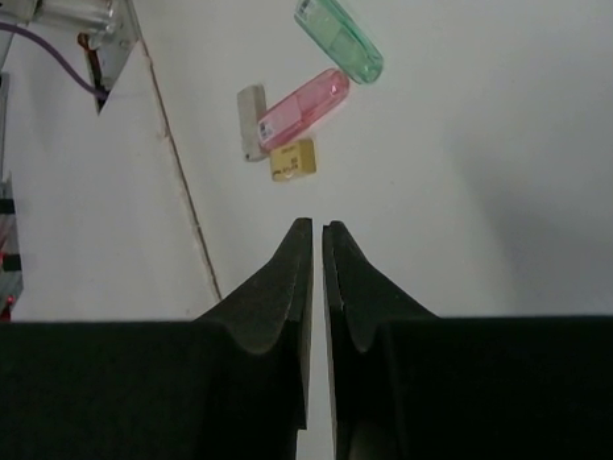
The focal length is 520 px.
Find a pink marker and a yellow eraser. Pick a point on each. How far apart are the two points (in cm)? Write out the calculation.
Pink marker: at (288, 119), depth: about 34.7 cm
Yellow eraser: at (291, 160), depth: about 34.1 cm
Gap across the image: about 2.7 cm
Depth gap = 34.7 - 34.1 = 0.6 cm
Straight-line distance = sqrt(gap across the image^2 + depth gap^2) = sqrt(2.7^2 + 0.6^2) = 2.8 cm
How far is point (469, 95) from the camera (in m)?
0.26
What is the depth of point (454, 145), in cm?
26.4
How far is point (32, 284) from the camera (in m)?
0.80
